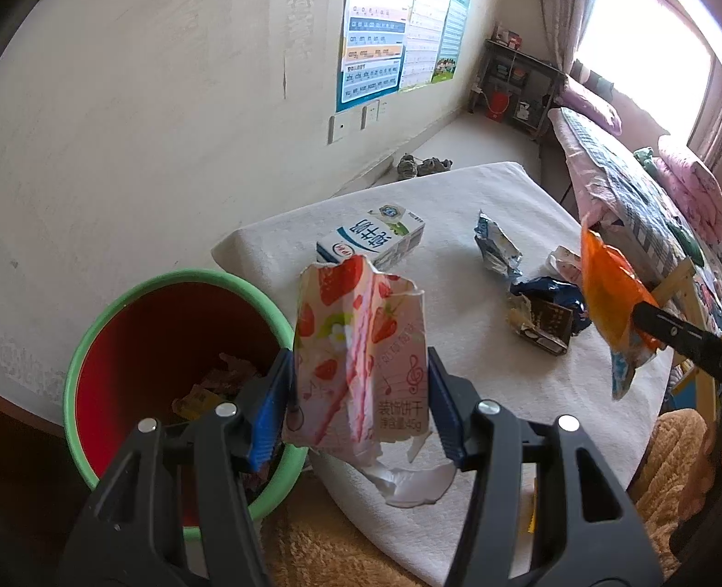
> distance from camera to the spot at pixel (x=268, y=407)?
8.1 cm
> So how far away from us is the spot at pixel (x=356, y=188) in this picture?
103.7 cm
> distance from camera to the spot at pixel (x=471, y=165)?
138.4 cm
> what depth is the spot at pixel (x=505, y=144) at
167.6 cm
